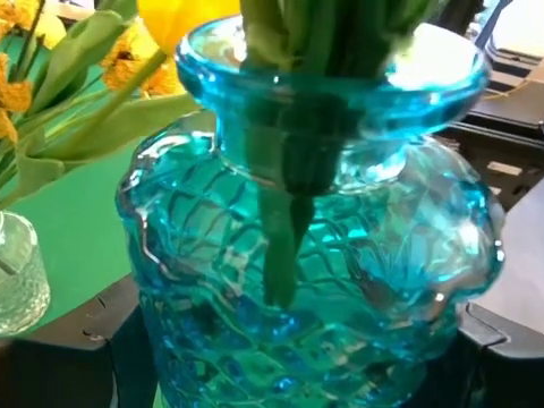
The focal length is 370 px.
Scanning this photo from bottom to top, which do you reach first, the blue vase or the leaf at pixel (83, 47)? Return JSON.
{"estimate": "the blue vase"}
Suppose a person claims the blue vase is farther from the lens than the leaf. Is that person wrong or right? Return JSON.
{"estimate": "wrong"}
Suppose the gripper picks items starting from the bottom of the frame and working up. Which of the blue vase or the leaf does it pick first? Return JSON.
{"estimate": "the blue vase"}
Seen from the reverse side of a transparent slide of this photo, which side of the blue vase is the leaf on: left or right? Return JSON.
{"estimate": "right"}
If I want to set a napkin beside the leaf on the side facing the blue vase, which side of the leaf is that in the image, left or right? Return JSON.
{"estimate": "right"}
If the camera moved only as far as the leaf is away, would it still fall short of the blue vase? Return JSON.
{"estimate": "no"}
